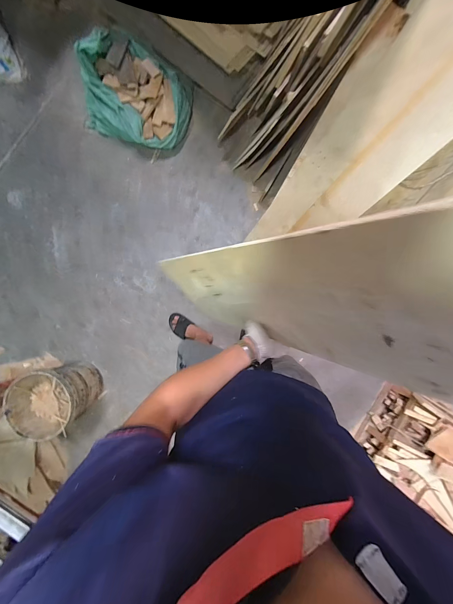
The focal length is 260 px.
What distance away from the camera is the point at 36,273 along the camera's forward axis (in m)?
1.34

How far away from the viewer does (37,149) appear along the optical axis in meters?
1.31

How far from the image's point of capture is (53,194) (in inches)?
52.41

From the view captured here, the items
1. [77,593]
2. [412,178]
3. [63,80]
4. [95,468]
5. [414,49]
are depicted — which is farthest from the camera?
[63,80]

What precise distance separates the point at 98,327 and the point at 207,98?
1.32 metres

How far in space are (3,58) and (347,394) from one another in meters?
2.36

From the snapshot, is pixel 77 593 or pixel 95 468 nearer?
pixel 77 593

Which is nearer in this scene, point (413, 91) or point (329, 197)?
point (413, 91)

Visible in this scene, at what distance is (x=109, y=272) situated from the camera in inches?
53.95

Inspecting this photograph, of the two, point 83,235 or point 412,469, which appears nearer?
point 412,469

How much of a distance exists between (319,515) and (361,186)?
3.363 ft

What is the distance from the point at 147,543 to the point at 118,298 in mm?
1310

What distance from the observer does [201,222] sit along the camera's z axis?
1.39 meters

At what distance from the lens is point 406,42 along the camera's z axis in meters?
0.68

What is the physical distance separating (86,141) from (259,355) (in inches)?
56.80

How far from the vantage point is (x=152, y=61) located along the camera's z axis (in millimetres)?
1179

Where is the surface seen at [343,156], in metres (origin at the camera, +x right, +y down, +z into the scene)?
(0.414, -0.512, 0.905)

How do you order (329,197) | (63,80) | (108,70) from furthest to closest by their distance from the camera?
(63,80), (108,70), (329,197)

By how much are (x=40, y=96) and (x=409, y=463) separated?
2376mm

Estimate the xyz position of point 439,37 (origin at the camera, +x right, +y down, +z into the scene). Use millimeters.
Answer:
(529, -657, 637)

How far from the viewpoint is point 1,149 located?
127.3 centimetres

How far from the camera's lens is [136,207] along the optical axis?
4.525 ft

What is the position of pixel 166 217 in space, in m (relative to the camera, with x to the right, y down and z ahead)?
(-0.325, -0.455, 1.389)
